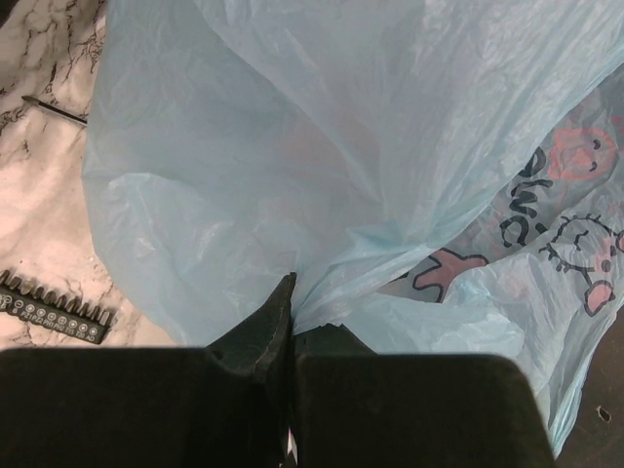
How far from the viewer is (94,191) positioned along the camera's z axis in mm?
254

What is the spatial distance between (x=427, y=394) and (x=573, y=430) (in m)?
0.47

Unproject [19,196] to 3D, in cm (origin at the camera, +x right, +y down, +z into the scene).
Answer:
(-19.6, -2.8, 25.2)

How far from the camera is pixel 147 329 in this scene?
278mm

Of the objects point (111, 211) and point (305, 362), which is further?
point (111, 211)

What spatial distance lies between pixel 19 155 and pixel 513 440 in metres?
0.31

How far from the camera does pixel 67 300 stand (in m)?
0.26

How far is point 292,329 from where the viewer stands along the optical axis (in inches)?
3.71

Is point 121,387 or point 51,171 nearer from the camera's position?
point 121,387

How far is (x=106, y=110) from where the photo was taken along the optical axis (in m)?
0.26

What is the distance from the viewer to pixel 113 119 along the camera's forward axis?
0.26 m

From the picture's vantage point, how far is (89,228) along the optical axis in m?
0.26

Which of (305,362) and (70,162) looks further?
(70,162)

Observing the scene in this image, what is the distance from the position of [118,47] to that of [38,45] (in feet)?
0.17

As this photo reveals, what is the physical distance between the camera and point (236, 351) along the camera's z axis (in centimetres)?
7.8

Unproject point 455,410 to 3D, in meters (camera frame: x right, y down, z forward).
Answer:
(0.011, 0.014, 0.030)

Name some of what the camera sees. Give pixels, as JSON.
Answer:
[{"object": "plastic bag", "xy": [292, 146]}]

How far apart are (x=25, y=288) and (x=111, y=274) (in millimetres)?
56
